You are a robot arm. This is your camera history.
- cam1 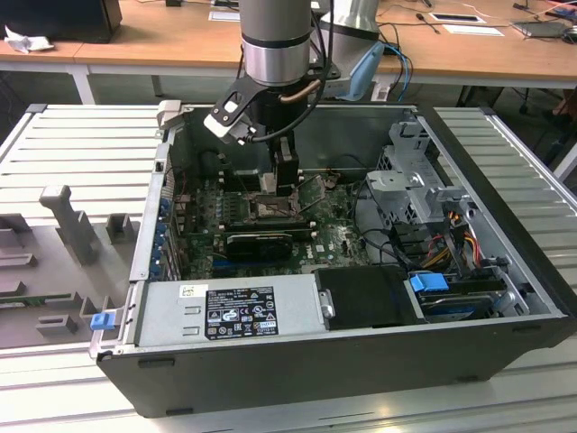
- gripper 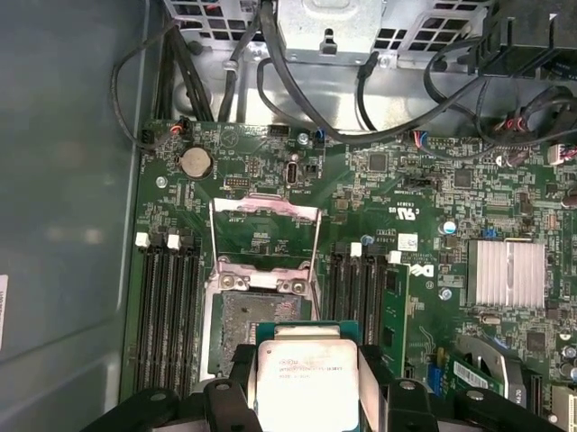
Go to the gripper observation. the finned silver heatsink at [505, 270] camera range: 22.3 cm
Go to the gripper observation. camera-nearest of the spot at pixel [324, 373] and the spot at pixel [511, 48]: the spot at pixel [324, 373]
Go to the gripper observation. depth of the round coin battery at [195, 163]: 23.9 cm
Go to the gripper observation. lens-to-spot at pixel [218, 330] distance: 23.5 cm
